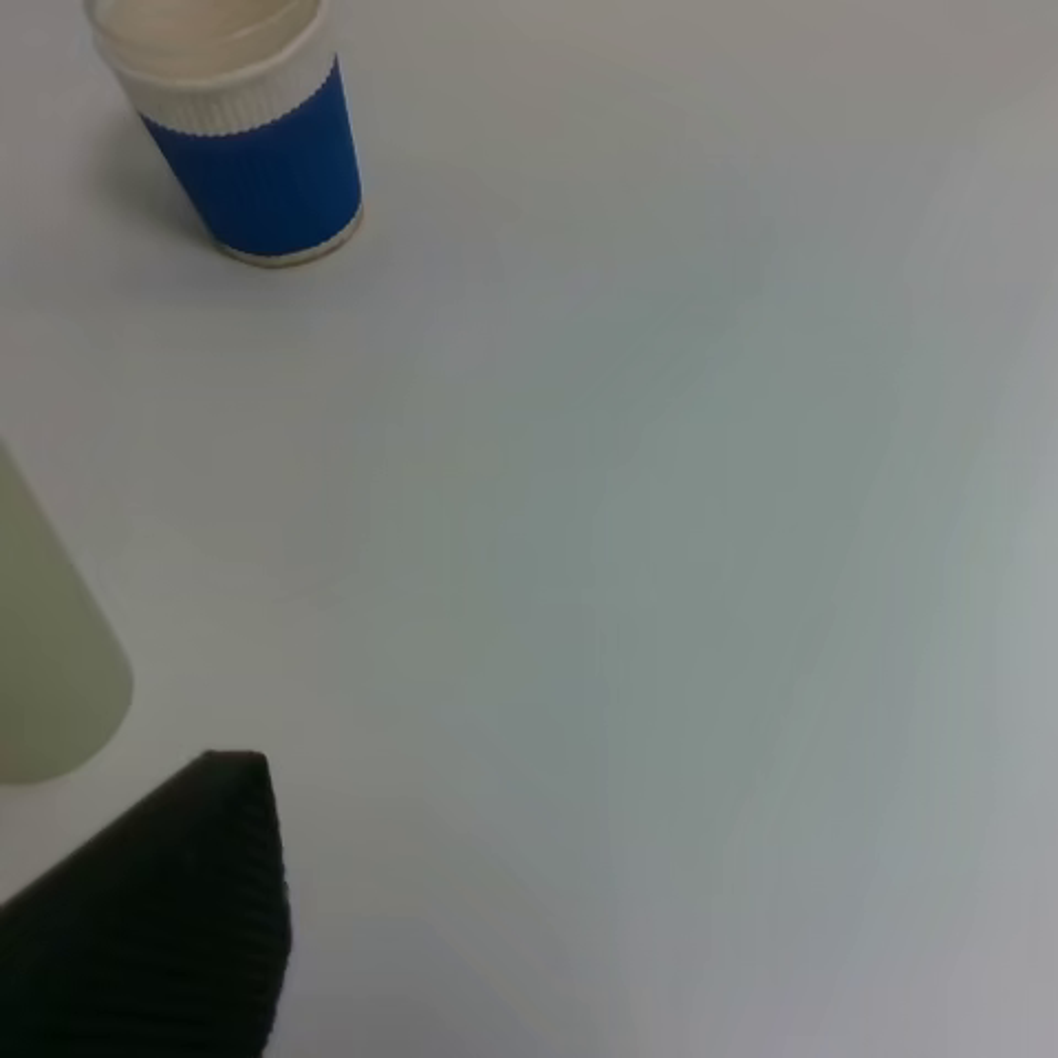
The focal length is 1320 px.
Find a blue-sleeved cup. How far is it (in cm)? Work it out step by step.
Position in the image: (239, 120)
Endpoints: (153, 139), (344, 104)
Size in pixels = sqrt((344 - 153)^2 + (139 - 104)^2) = 194 px
Real size: about 6.2 cm
Distance = focal length * real size / size in pixels = 1320 * 6.2 / 194 = 42.2 cm
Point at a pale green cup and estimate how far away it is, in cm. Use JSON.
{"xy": [42, 642], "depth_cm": 34.3}
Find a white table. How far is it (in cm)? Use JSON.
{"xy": [836, 488], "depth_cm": 42.4}
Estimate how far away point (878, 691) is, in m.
0.381
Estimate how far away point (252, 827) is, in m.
0.110
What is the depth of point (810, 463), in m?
0.430
